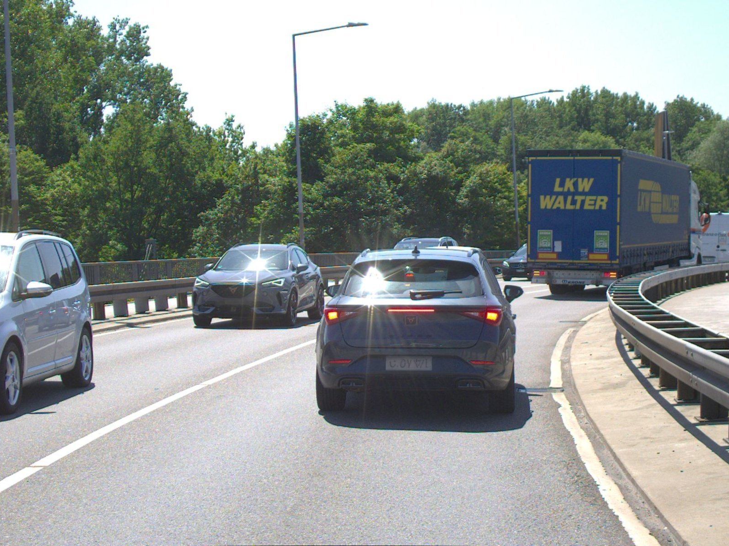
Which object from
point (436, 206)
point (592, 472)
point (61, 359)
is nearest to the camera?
point (592, 472)

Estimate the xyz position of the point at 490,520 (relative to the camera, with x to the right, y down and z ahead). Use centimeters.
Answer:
(69, 136, 865)

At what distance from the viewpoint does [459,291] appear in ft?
41.5

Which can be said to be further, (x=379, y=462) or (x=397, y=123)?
(x=397, y=123)

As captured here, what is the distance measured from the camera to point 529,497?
9.44 m

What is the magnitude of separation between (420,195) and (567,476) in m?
65.9

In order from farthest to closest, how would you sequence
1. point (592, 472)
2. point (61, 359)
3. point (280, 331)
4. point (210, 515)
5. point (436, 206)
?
1. point (436, 206)
2. point (280, 331)
3. point (61, 359)
4. point (592, 472)
5. point (210, 515)

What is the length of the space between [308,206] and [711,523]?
70.4 meters

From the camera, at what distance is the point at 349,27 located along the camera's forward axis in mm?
52701

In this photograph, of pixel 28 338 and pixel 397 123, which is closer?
pixel 28 338

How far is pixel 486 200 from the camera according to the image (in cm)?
7580

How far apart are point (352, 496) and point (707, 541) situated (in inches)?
95.2

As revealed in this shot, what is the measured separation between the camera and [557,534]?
27.2 ft

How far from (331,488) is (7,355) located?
5027 millimetres

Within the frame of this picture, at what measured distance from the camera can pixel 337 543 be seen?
25.7ft

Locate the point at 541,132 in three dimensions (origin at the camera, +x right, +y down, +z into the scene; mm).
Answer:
(4815, -3788, 42483)

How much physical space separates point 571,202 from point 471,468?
106ft

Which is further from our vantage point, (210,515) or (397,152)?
(397,152)

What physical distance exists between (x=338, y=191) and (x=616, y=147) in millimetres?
36300

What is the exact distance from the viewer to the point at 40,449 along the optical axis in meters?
11.4

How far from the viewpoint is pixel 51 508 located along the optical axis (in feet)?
28.9

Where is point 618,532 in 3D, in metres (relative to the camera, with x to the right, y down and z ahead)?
(1.31, 1.33, 8.07)

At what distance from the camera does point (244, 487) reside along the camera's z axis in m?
9.60
